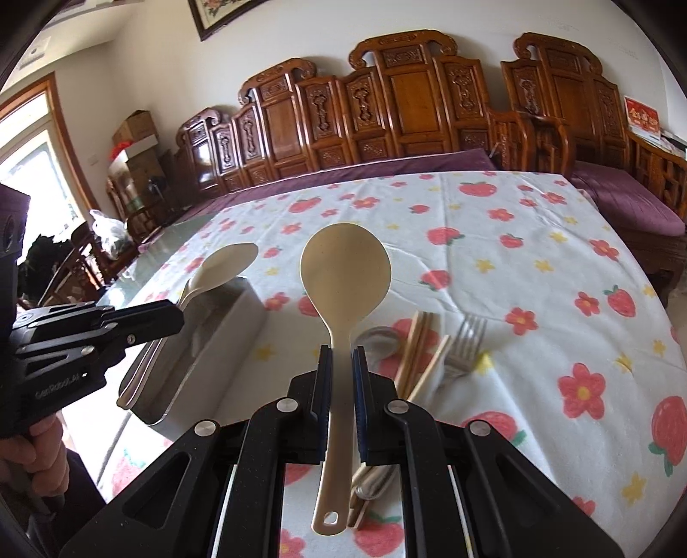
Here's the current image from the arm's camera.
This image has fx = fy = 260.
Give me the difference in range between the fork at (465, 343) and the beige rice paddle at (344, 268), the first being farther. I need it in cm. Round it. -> approx. 7 cm
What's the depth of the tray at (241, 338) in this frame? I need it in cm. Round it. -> approx. 27 cm
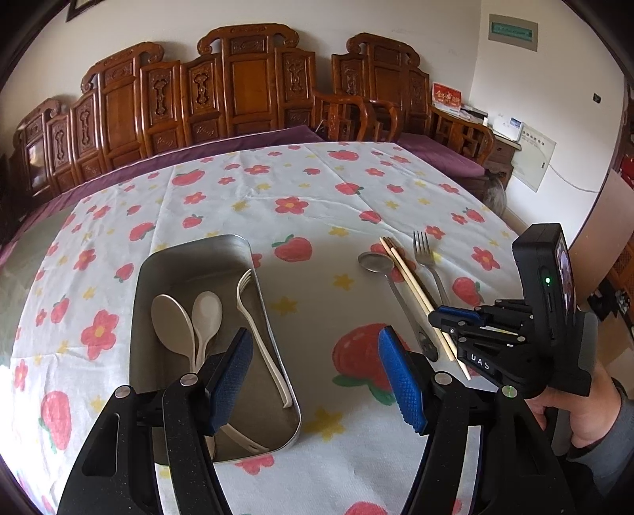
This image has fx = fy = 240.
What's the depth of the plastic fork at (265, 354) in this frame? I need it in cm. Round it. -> approx. 20 cm
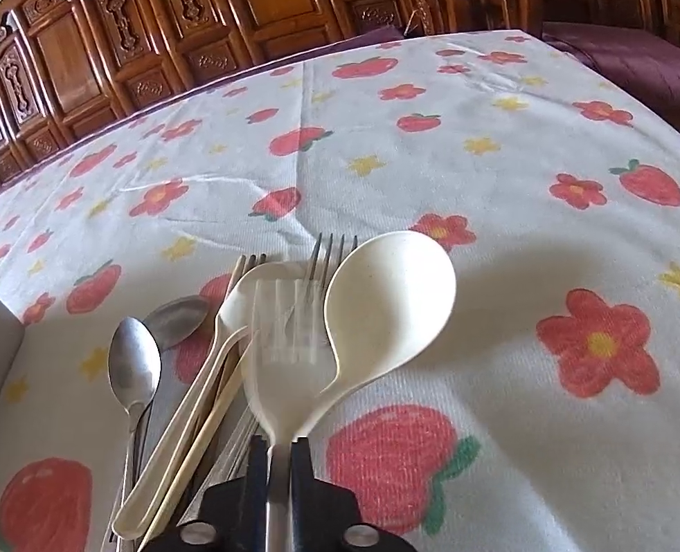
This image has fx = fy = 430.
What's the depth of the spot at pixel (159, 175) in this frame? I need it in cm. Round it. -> approx. 37 cm
